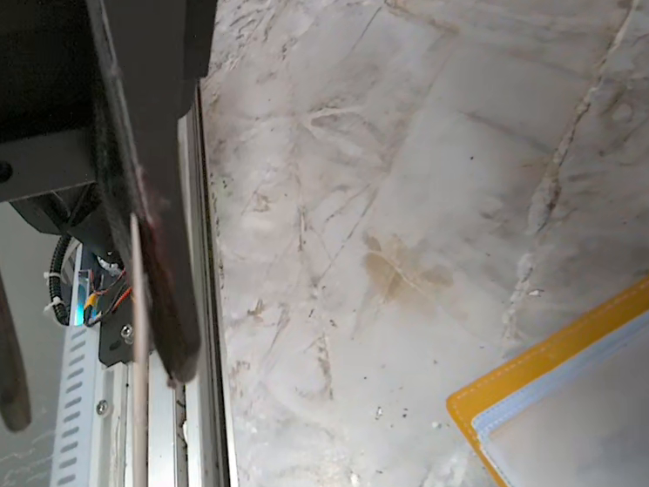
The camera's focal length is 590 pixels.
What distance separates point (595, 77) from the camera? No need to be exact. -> 34 centimeters
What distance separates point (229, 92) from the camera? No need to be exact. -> 49 centimeters
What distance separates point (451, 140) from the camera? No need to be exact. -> 36 centimeters
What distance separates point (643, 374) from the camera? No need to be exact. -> 25 centimeters
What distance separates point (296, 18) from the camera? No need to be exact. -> 49 centimeters
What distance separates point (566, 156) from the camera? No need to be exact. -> 32 centimeters
